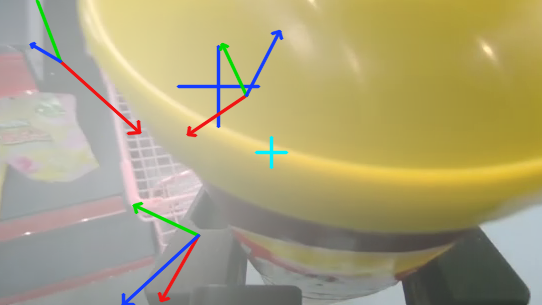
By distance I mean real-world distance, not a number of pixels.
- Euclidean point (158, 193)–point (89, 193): 20.7 centimeters.
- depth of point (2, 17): 32.5 centimeters.
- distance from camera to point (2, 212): 64.0 centimeters.
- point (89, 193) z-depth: 67.8 centimeters.
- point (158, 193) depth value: 56.3 centimeters.
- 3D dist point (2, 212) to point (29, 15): 46.5 centimeters.
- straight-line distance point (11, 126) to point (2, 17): 29.4 centimeters.
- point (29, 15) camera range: 33.4 centimeters.
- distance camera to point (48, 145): 59.2 centimeters.
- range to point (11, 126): 55.4 centimeters.
